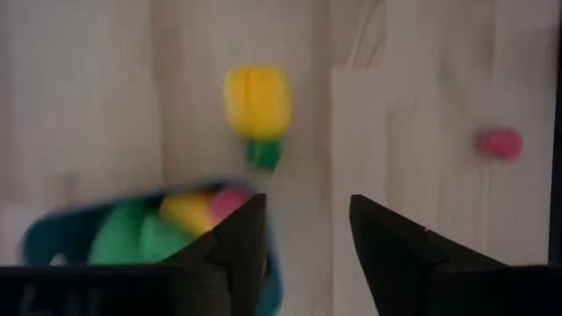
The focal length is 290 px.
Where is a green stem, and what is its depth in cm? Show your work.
Position in the image: (263, 154)
Endpoints: (247, 154), (279, 154)
Size in pixels = 279 - 247 = 32 px
Physical size: about 2.5 cm
Distance from the camera = focal length * physical size / size in pixels = 290 * 2.5 / 32 = 22.7 cm
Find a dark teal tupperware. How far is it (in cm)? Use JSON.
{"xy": [53, 241], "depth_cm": 18.5}
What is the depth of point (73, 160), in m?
0.23
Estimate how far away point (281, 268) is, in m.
0.25
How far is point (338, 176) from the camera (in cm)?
24.3
